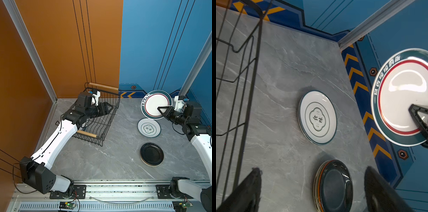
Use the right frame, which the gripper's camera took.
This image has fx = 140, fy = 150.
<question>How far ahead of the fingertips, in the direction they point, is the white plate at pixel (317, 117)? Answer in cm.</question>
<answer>36.3 cm</answer>
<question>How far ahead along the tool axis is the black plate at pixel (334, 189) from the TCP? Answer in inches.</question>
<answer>8.3 in</answer>
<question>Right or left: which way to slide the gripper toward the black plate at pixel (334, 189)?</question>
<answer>right</answer>
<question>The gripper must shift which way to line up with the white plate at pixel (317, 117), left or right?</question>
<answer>right</answer>
